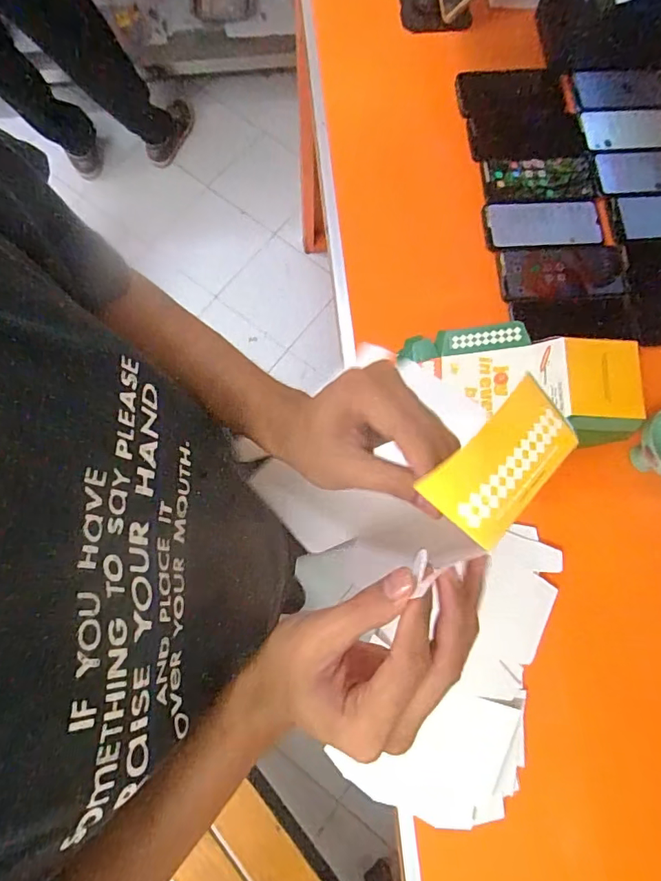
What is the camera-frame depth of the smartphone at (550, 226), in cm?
70.7
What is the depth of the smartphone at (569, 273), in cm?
69.8
